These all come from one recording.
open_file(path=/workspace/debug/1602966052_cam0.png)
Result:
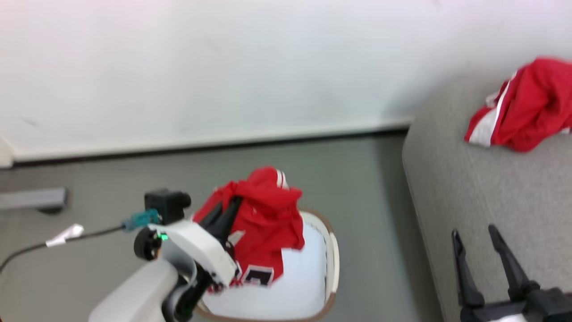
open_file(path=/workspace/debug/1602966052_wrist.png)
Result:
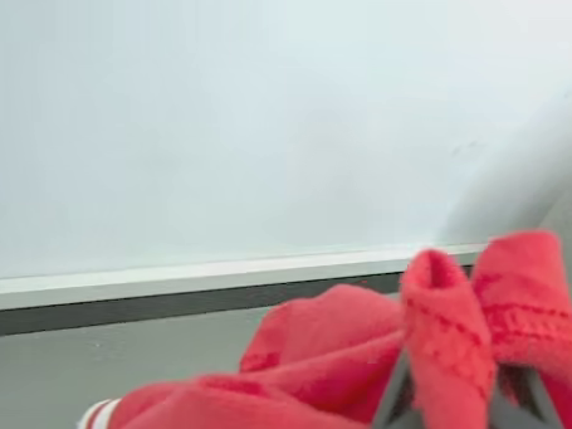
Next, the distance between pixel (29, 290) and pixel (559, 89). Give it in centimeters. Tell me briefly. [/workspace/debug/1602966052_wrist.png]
Best guess: 52.5cm.

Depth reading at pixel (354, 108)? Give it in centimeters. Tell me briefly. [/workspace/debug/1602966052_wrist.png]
Looks like 55.1cm.

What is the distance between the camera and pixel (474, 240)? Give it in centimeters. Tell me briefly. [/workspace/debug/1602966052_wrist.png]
73.9cm.

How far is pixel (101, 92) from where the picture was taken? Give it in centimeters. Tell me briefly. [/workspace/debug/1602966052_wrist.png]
Depth: 49.0cm.

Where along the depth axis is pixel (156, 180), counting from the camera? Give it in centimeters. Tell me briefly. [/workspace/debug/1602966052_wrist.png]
Looks like 55.5cm.

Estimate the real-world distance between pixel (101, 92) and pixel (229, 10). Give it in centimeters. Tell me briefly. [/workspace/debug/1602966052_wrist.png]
Best guess: 10.8cm.

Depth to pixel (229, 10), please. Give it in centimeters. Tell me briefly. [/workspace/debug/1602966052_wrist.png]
46.8cm.

